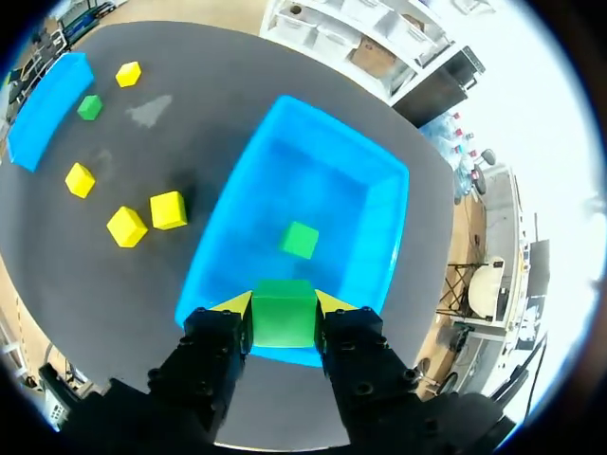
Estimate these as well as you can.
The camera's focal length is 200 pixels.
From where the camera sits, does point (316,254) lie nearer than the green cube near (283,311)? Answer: no
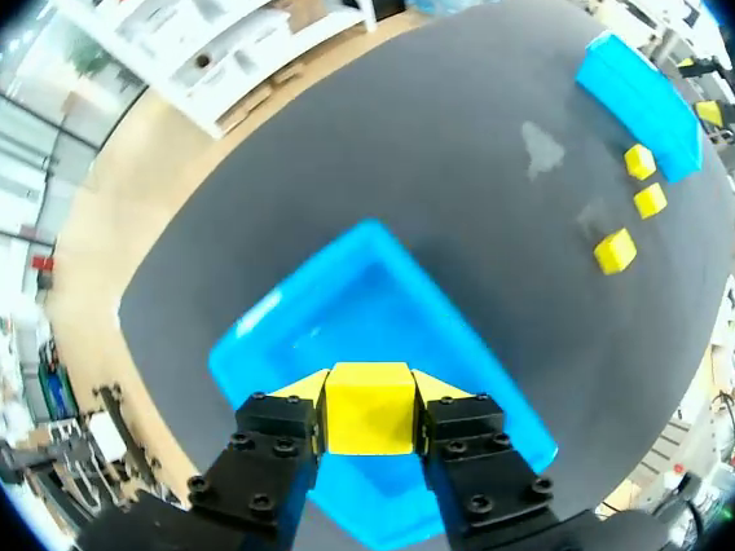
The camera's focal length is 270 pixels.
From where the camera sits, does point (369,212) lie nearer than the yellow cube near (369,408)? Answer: no
